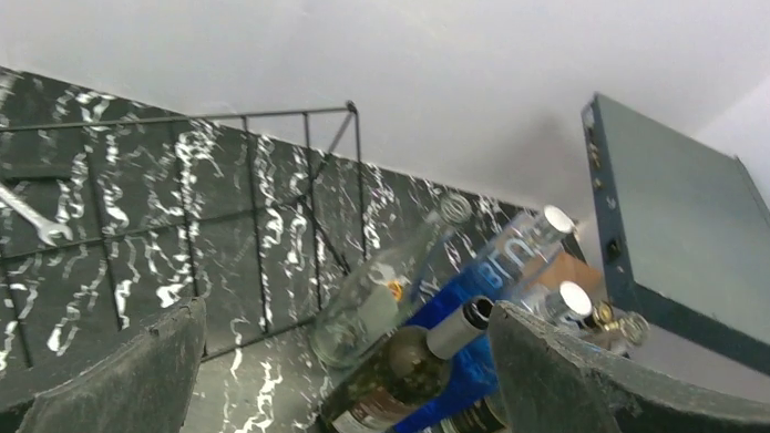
**Check the distance from my fingertips to the wine bottle near 398,379. [centimeters] Round it. Number only.**
32

